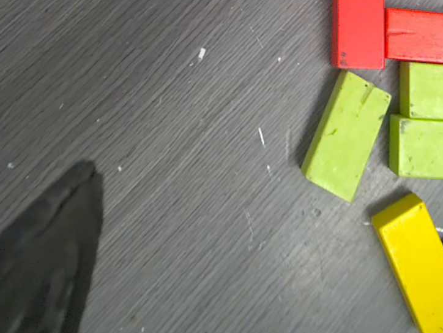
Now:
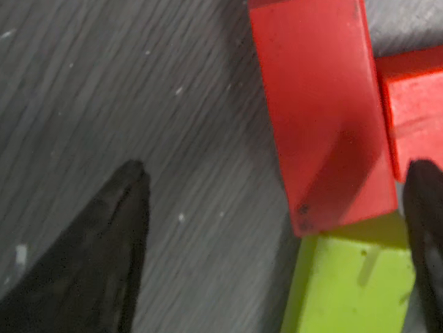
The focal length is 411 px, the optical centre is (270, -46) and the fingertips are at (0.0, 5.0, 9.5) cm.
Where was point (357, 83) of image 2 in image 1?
[376, 6]
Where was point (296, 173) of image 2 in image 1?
[344, 36]
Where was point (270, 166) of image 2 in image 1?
[325, 46]
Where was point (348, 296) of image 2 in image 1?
[355, 106]
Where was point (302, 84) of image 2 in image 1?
out of view
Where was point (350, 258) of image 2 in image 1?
[359, 86]
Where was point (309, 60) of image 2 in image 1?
out of view
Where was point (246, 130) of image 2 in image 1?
[318, 25]
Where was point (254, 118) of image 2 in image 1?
[323, 20]
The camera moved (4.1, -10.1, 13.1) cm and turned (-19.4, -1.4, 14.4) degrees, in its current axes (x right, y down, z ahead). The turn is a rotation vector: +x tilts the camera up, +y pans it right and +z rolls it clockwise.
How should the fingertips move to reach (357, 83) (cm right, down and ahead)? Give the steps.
In image 1: (376, 6)
Lens distortion: small
Corrected for the turn = (376, 6) rotated by (19.4, 1.4, -14.4) degrees = (382, -164)
Disparity in y = -164 − 83 = -247 px
Pixels from centre = -164 − (-46) = -118 px
Depth = (focal length × move down − pixels from centre × move ahead) / disparity = (411 × (-10.1) − (-118) × 13.1) / (-247) = (-4151.1 − (-1545.8)) / (-247) = -2605.3 / (-247) = 10.5 cm
Right of the camera ≈ 2.2 cm
Down from the camera ≈ 3.1 cm
From the fingertips = (right, down, depth) − fingertips = (2.2, 3.1, 10.5) − (0.0, 5.0, 9.5) = (2.2, -1.9, 1.0) cm
Is that point where the fingertips would close? no
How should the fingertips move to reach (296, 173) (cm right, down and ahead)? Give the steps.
In image 1: (344, 36)
Lens distortion: small
Corrected for the turn = (344, 36) rotated by (19.4, 1.4, -14.4) degrees = (355, -126)
Disparity in y = -126 − 173 = -299 px
Pixels from centre = -126 − (-46) = -80 px
Depth = (focal length × move down − pixels from centre × move ahead) / disparity = (411 × (-10.1) − (-80) × 13.1) / (-299) = (-4151.1 − (-1048)) / (-299) = -3103.1 / (-299) = 10.4 cm
Right of the camera ≈ 0.6 cm
Down from the camera ≈ 5.2 cm
From the fingertips = (right, down, depth) − fingertips = (0.6, 5.2, 10.4) − (0.0, 5.0, 9.5) = (0.6, 0.2, 0.9) cm
Is that point where the fingertips would close? maybe
